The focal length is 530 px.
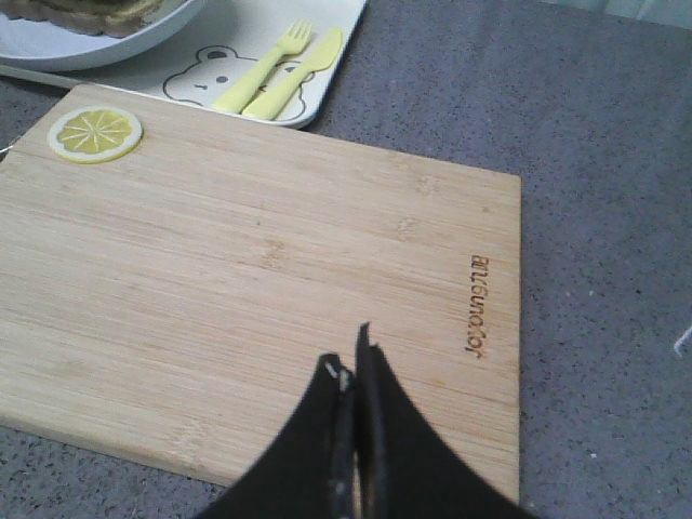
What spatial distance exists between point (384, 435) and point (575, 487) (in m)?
0.21

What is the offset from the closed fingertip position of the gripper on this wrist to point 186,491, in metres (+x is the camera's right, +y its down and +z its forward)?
(-0.071, 0.074, 0.116)

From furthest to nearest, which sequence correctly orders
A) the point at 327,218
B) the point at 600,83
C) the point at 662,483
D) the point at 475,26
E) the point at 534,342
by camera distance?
1. the point at 475,26
2. the point at 600,83
3. the point at 327,218
4. the point at 534,342
5. the point at 662,483

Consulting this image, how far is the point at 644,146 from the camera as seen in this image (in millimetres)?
442

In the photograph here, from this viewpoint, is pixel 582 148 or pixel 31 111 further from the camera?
pixel 582 148

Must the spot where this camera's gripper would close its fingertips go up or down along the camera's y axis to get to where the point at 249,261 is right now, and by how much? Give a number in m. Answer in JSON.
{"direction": "up", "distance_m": 0.024}

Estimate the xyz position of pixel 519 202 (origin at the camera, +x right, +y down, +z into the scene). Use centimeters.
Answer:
(11.7, -2.9, 35.2)

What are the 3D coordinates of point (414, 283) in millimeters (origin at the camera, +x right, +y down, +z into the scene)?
(41, 21, 299)

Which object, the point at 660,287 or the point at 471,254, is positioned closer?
the point at 471,254

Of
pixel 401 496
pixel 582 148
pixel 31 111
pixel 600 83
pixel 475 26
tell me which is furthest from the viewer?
pixel 475 26

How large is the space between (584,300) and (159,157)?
28.3 centimetres

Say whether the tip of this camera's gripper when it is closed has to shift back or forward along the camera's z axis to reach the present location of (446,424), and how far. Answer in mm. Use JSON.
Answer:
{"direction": "forward", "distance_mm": 129}

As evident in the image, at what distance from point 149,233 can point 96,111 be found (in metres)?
0.12

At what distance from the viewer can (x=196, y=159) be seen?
1.153ft

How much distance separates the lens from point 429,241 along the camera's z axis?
322 mm

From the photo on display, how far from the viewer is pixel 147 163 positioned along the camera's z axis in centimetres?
34.5

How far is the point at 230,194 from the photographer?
33.3 centimetres

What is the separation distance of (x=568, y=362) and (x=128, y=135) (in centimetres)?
30.6

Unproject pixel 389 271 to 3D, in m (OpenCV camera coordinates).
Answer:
(0.027, 0.014, 0.303)

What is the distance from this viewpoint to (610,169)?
41.7cm

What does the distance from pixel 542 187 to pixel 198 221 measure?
247 mm

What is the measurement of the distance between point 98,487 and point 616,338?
27.8cm

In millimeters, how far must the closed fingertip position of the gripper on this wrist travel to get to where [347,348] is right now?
152

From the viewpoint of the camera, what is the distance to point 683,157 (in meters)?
0.44

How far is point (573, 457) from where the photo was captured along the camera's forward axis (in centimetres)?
25.9

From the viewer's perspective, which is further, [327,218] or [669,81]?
[669,81]

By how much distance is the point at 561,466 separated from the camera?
25.5 centimetres
